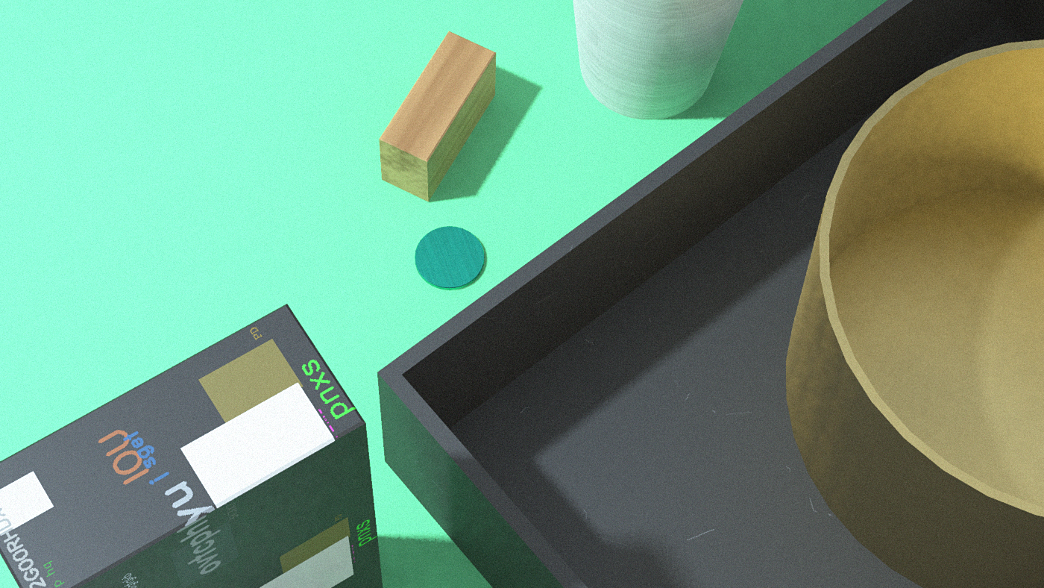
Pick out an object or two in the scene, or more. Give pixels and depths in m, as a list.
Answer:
- coin (449,257): 0.768 m

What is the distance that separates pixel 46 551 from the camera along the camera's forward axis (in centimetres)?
53.1

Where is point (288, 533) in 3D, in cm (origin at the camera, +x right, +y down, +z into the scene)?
(-6.3, 6.5, 58.2)

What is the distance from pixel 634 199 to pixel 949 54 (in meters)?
0.179

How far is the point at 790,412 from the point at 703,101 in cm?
13.1

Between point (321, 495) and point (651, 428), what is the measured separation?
19.4 cm

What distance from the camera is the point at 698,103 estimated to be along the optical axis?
80.2cm

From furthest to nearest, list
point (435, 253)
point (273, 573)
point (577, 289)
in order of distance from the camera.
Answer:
point (435, 253), point (577, 289), point (273, 573)

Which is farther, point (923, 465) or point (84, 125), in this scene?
point (84, 125)

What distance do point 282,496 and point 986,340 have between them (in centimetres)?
30.2

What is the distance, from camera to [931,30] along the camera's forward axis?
774mm

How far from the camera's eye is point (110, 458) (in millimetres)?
542

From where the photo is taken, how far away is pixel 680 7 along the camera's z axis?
28.11 inches

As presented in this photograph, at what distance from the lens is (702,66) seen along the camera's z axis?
0.768 m

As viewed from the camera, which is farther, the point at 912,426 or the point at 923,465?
the point at 912,426

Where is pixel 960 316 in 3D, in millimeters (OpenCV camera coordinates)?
(156, 8, 758)

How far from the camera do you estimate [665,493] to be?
28.72 inches

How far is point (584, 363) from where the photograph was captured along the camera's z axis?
0.750 meters
